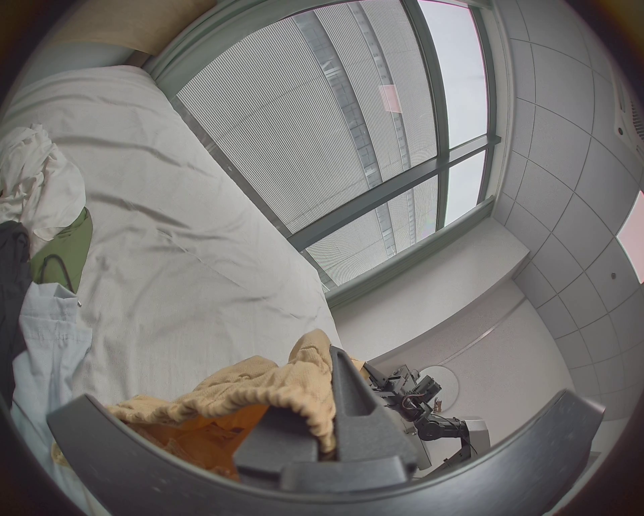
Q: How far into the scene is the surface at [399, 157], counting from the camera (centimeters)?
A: roughly 128.4 cm
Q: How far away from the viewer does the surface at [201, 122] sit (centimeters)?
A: roughly 71.8 cm
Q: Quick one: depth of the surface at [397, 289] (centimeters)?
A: roughly 204.0 cm
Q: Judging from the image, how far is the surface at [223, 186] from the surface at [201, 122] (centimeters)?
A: roughly 47.8 cm
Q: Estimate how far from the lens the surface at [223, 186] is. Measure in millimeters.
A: roughly 761 mm
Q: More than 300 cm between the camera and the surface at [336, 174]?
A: no
